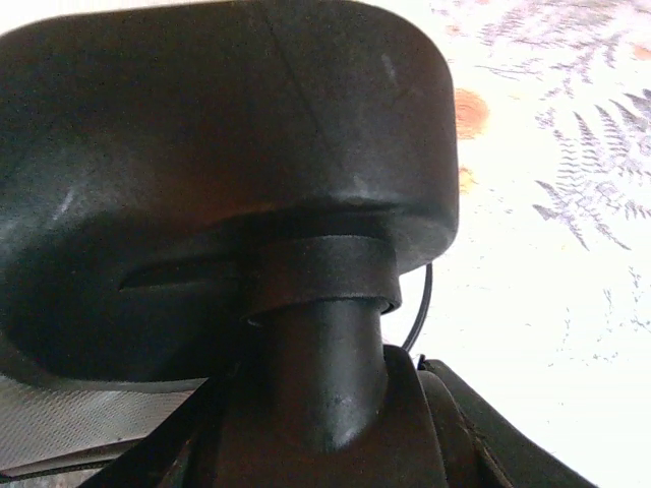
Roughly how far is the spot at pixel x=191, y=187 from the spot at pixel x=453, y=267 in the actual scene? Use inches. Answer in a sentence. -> The real-world distance between the spot at pixel x=191, y=187 and the spot at pixel x=453, y=267 is approximately 9.5in.
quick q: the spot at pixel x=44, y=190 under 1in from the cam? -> No
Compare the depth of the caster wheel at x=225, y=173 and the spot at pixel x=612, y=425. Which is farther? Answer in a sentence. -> As for the caster wheel at x=225, y=173 and the spot at pixel x=612, y=425, the farther away is the spot at pixel x=612, y=425.
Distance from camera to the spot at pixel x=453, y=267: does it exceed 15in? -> No
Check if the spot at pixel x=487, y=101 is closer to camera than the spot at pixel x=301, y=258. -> No
